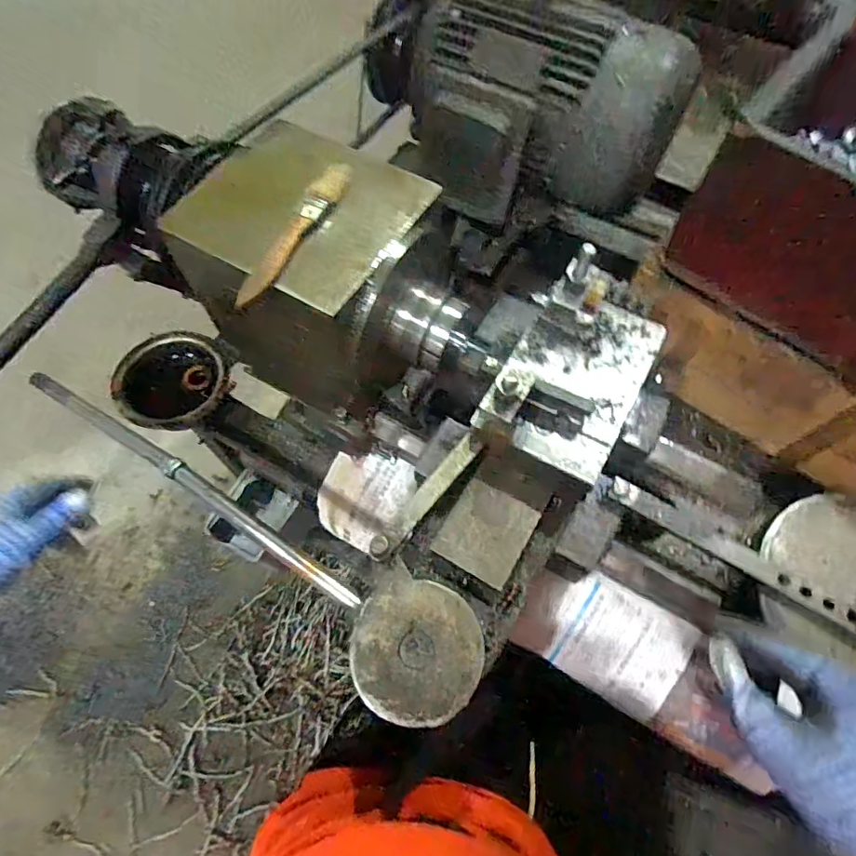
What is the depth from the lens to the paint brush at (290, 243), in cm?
39.0
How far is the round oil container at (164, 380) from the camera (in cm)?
63.0
